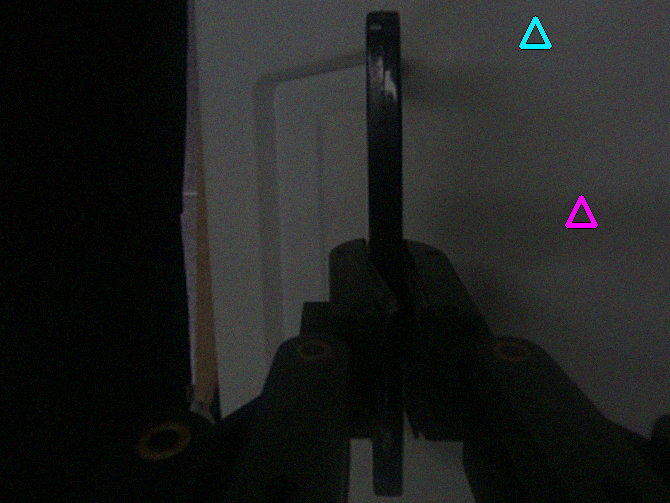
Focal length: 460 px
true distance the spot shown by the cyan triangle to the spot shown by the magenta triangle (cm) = 9.5
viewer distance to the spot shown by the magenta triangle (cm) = 22.7
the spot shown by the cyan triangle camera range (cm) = 23.2
